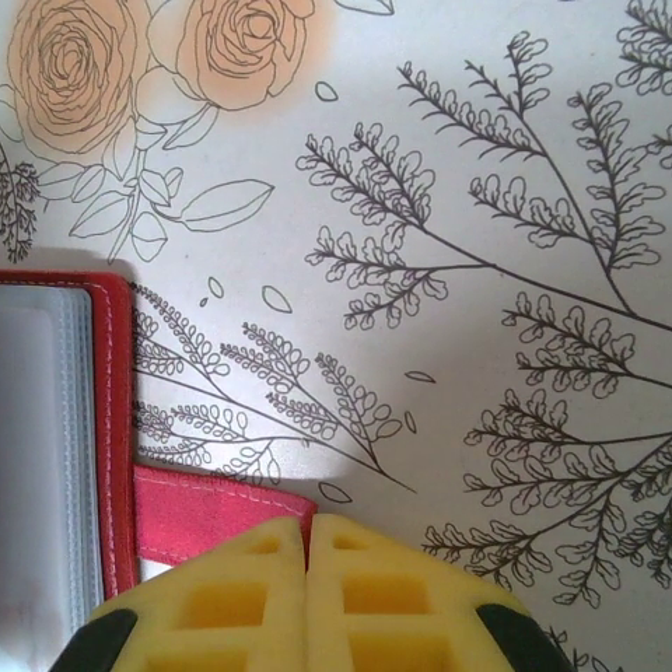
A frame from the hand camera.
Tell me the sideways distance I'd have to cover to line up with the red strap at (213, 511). 1.8 centimetres to the left.
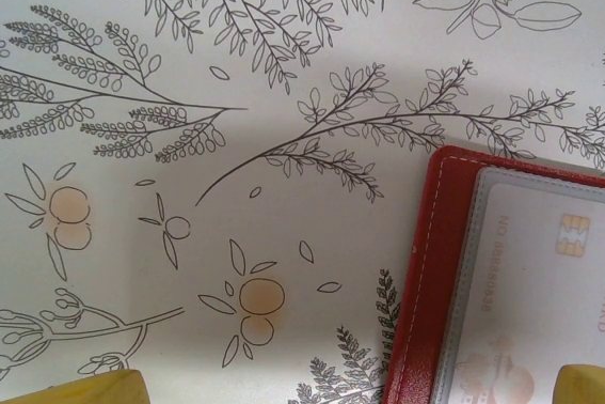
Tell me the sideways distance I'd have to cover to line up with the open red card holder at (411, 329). 1.7 centimetres to the right.
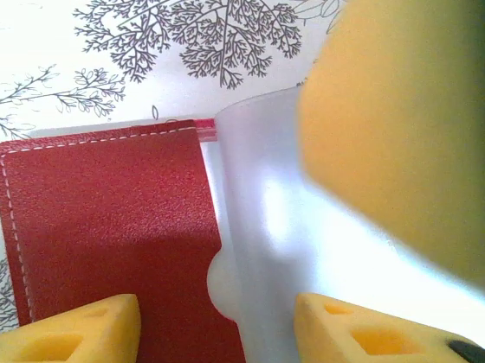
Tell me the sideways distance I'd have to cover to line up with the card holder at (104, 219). 3.3 centimetres to the left.
